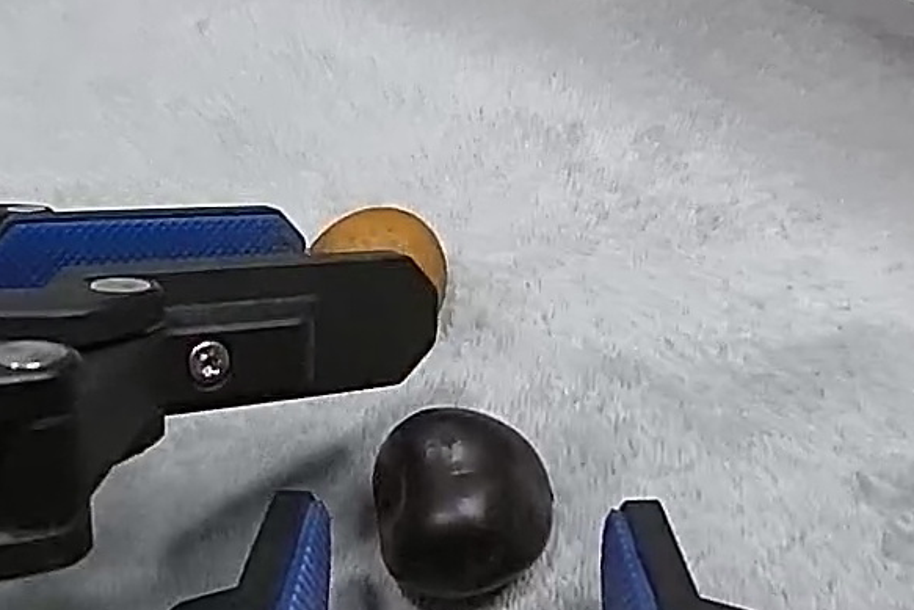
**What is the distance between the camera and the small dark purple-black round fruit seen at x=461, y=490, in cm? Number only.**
12.7

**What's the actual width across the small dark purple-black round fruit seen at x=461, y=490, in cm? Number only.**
2.4

